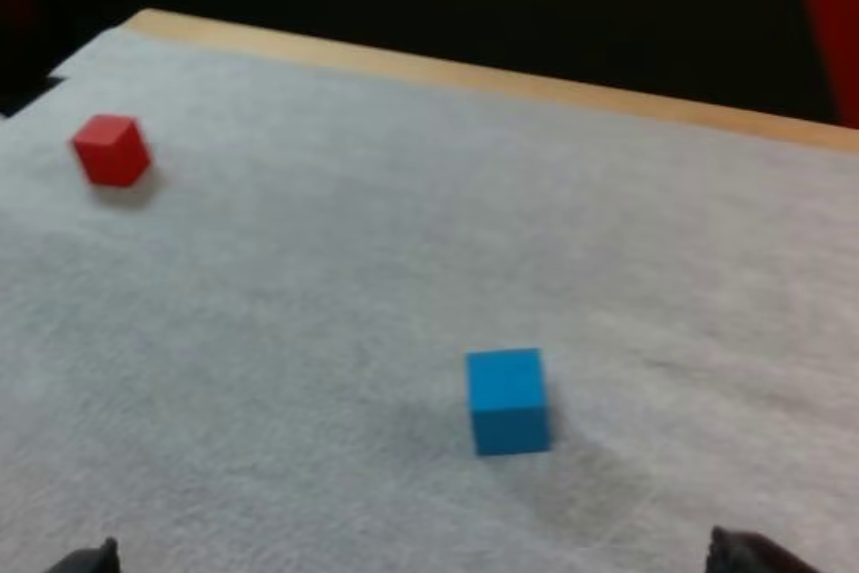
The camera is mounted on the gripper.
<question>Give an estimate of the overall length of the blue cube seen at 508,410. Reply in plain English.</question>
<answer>Around 5.5 centimeters long.</answer>
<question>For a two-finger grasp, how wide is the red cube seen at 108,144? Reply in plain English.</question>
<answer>Just about 4.8 centimeters.</answer>
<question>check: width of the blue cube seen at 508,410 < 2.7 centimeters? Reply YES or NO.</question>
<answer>NO</answer>
